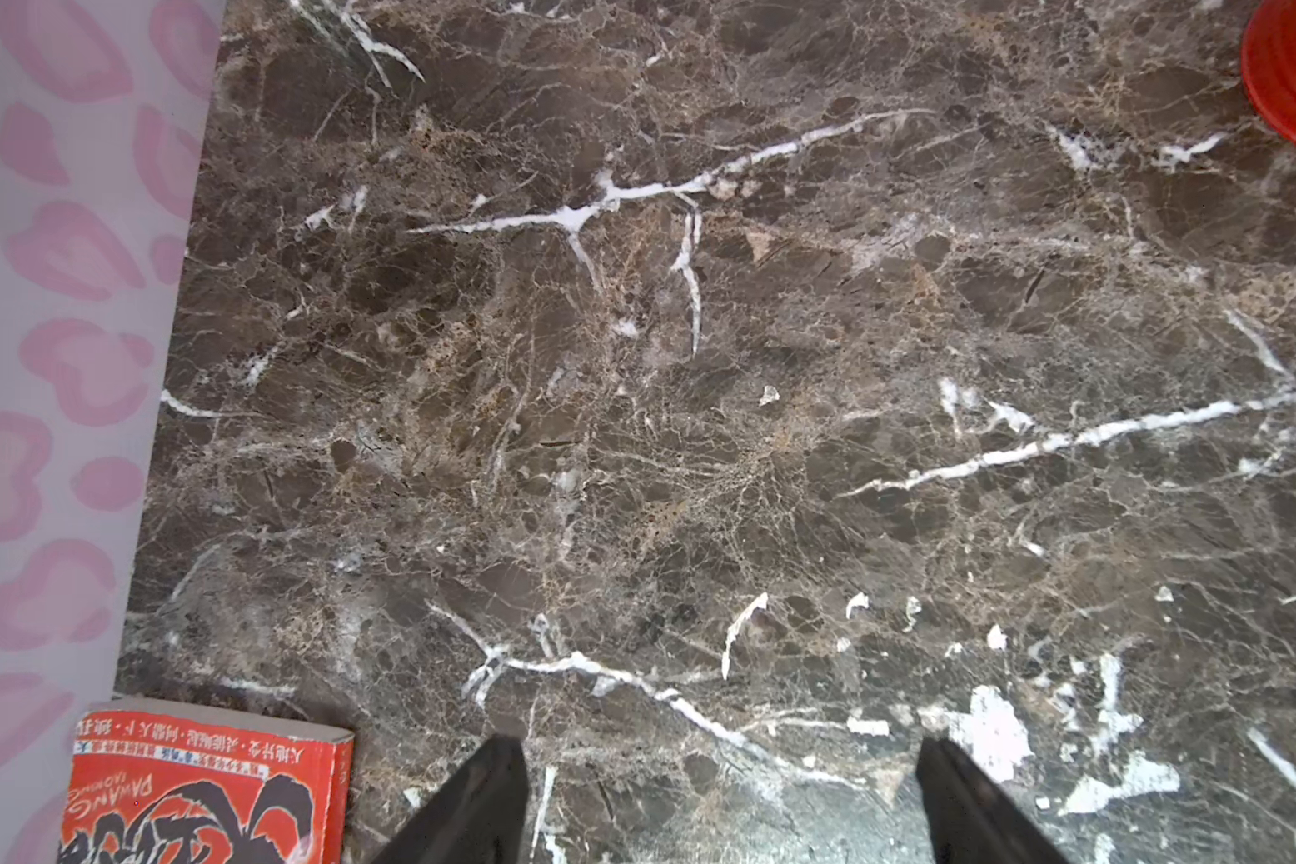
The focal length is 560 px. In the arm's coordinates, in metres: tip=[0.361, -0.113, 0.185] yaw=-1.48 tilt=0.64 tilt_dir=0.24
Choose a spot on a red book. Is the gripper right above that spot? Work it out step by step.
Red book: pixel (204, 816)
Where the gripper would land: (756, 629)
Gap right in the image ≈ -0.278 m
Gap up in the image ≈ -0.089 m
Image right, in the arm's axes = (cos(yaw), sin(yaw)) = (cos(-1.48), sin(-1.48)) = (0.091, -0.996)
Image up, in the arm's axes = (-sin(yaw), cos(yaw)) = (0.996, 0.091)
Move = gap right × image right + gap up × image up = -0.278 × (0.091, -0.996) + (-0.089) × (0.996, 0.091) = (-0.114, 0.269) m
Goal = tip + move = (0.361, -0.113) + (-0.114, 0.269) = (0.247, 0.156) m
Length of the move = √((-0.114)² + 0.269²) = 0.292 m
Lined up (within 0.02 m)? 0.292 ≥ 0.02, so no
